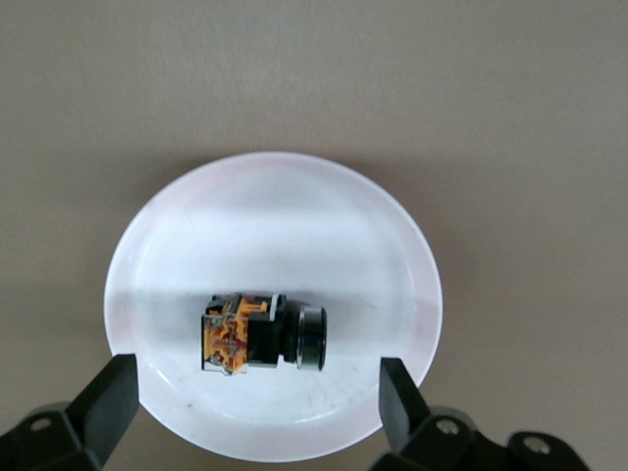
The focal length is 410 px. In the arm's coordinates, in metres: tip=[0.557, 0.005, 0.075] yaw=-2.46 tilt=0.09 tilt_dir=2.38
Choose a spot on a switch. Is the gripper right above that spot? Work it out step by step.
Switch: at (260, 334)
Where the gripper would land: (266, 307)
Offset right in the image ≈ -0.004 m
Offset up in the image ≈ -0.011 m
Image right, in the arm's axes = (cos(yaw), sin(yaw)) = (cos(-2.46), sin(-2.46)) = (-0.777, -0.630)
Image up, in the arm's axes = (-sin(yaw), cos(yaw)) = (0.630, -0.777)
Move = offset right · image right + offset up · image up = -0.004 · (-0.777, -0.630) + (-0.011) · (0.630, -0.777) = (-0.004, 0.011) m
Goal = tip + move = (0.557, 0.005) + (-0.004, 0.011) = (0.553, 0.016) m
Distance to move = √((-0.004)² + 0.011²) = 0.012 m
Lined up (within 0.02 m)? 0.012 < 0.02, so yes
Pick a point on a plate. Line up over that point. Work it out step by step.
Plate: at (266, 215)
Where the gripper would land: (266, 307)
Offset right in the image ≈ -0.001 m
Offset up in the image ≈ 0.047 m
Image right, in the arm's axes = (cos(yaw), sin(yaw)) = (cos(-2.46), sin(-2.46)) = (-0.777, -0.630)
Image up, in the arm's axes = (-sin(yaw), cos(yaw)) = (0.630, -0.777)
Move = offset right · image right + offset up · image up = -0.001 · (-0.777, -0.630) + 0.047 · (0.630, -0.777) = (0.030, -0.036) m
Goal = tip + move = (0.557, 0.005) + (0.030, -0.036) = (0.587, -0.031) m
Distance to move = √(0.030² + (-0.036)²) = 0.047 m
Lined up before the move (within 0.02 m)? 0.047 ≥ 0.02, so no
